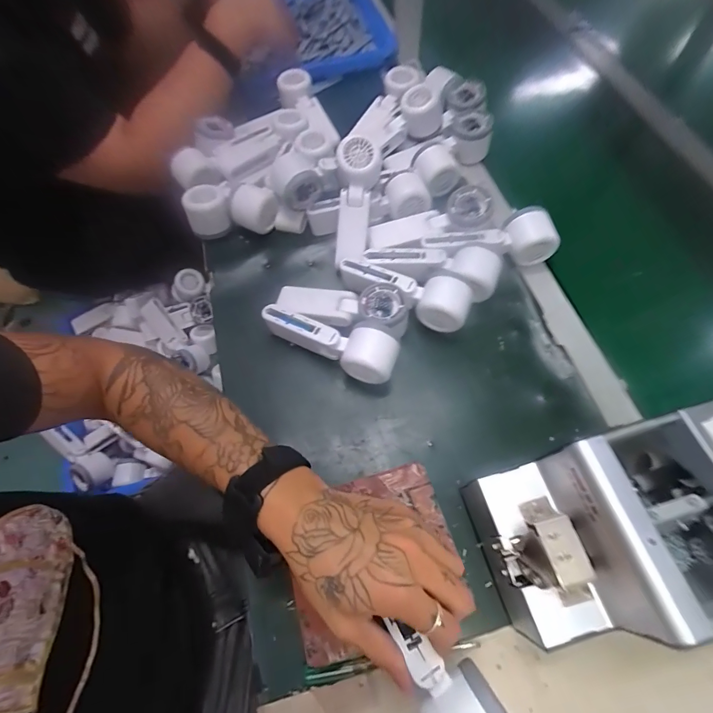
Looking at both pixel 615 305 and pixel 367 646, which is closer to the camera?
pixel 367 646

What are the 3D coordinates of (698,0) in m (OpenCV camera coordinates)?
(0.707, -0.737, 0.792)

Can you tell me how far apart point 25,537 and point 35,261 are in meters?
0.697

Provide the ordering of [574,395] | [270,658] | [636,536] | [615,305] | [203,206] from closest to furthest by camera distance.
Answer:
[636,536]
[270,658]
[574,395]
[203,206]
[615,305]

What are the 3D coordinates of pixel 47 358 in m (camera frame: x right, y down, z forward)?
(-0.244, 0.002, 0.302)

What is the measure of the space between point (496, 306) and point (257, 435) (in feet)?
1.064

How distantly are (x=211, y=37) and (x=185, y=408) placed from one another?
54.7 cm

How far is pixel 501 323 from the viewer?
47.1 centimetres

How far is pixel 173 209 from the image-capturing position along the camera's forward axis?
0.640 metres

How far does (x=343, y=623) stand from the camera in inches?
10.29

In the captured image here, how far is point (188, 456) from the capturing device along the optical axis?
0.317 m

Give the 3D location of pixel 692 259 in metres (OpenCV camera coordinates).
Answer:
(0.993, -0.288, 1.133)

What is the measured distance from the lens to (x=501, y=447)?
41.5cm

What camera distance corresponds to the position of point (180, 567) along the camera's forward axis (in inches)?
18.70

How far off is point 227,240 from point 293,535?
0.425m

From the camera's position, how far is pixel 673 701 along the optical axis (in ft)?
1.038

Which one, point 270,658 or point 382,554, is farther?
point 270,658

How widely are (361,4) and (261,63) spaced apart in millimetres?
227

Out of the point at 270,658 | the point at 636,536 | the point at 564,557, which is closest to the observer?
the point at 636,536

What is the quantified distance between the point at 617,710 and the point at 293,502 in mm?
324

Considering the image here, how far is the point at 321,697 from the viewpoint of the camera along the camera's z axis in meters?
0.327

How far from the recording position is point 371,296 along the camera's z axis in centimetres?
44.6

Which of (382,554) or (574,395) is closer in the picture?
(382,554)
